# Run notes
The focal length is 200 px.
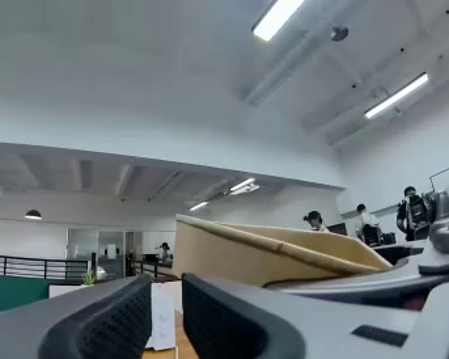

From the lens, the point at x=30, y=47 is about 1.38 m away.
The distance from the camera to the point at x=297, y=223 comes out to 5.73 m.
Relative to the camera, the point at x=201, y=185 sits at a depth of 6.46 m.
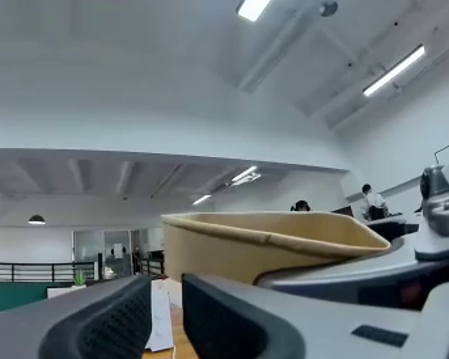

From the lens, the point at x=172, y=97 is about 2.30 m away.
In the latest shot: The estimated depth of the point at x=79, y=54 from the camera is 1.77 m.
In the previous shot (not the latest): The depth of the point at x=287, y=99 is 3.64 m.
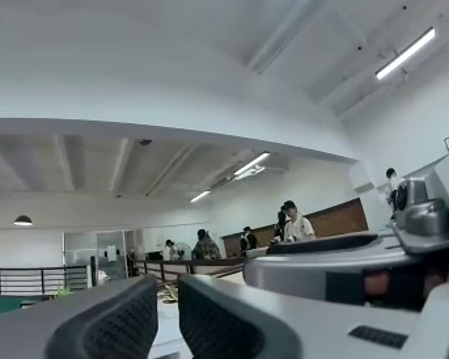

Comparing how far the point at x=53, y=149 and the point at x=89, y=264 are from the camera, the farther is the point at x=89, y=264.
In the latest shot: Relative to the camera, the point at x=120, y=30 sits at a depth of 1.69 m.
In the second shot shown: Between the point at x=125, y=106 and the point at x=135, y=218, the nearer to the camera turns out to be the point at x=125, y=106.
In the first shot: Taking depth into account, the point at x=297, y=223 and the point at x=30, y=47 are 6.81 m apart.
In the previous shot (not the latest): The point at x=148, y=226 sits 6.77 m from the camera.
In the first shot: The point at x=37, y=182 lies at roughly 4.29 m from the camera.
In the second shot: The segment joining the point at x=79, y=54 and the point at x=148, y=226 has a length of 6.12 m.
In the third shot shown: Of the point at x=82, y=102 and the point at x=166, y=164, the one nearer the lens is the point at x=82, y=102.
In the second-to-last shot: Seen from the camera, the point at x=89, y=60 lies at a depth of 1.83 m.
